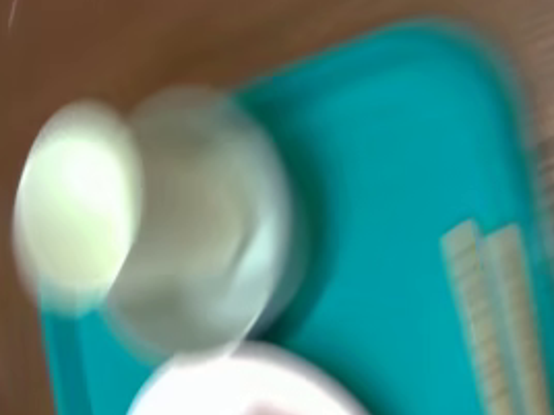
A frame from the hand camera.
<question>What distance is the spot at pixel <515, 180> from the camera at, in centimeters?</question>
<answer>Approximately 26.8 centimeters.</answer>
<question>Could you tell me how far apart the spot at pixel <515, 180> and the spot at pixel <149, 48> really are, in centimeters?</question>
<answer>About 22.9 centimeters.</answer>
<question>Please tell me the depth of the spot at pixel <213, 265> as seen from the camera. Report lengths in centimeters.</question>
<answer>About 31.9 centimeters.</answer>
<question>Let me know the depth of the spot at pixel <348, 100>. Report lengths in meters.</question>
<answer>The depth is 0.316 meters.</answer>
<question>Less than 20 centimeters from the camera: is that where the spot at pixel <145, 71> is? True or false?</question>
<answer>False</answer>
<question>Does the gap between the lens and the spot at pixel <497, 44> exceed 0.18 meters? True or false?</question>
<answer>True</answer>
